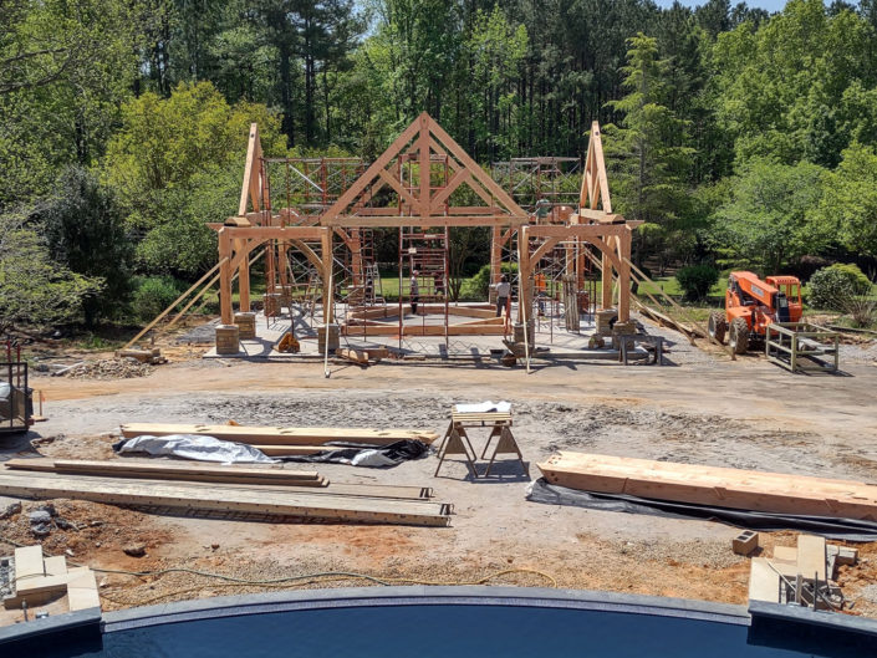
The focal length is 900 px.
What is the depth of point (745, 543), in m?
10.109
